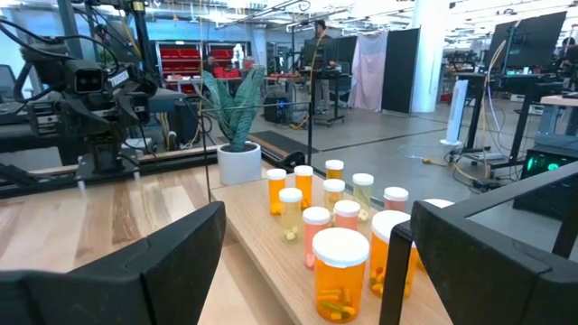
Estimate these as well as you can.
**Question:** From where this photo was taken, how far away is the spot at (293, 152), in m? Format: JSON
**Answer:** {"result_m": 0.735}

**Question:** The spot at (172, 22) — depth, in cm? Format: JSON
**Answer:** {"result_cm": 417.9}

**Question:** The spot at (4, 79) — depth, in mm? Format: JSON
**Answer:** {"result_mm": 3040}

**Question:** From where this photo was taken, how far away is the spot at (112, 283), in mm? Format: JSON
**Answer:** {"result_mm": 49}

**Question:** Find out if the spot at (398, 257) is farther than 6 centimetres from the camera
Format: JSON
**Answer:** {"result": true}

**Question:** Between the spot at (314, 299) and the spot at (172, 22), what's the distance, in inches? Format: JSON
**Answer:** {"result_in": 189.3}

